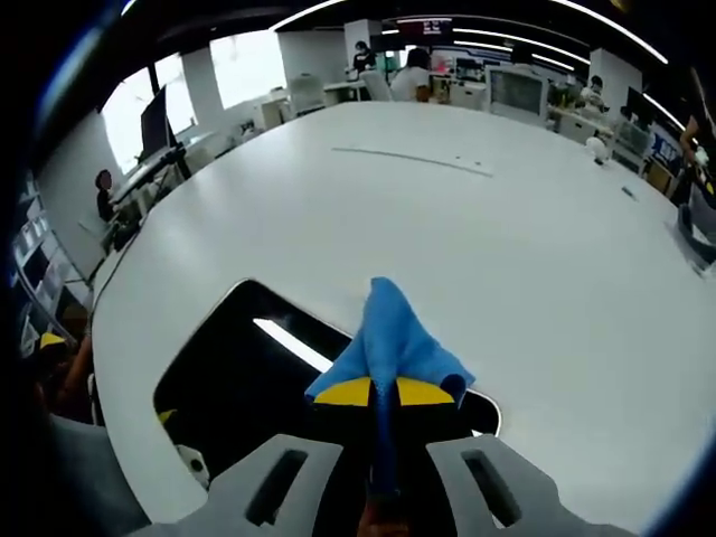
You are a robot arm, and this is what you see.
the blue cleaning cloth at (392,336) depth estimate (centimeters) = 11.6
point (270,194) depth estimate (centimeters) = 30.9
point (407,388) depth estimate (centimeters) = 9.4
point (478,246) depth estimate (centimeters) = 19.7
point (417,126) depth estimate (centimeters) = 47.6
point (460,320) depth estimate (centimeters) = 15.3
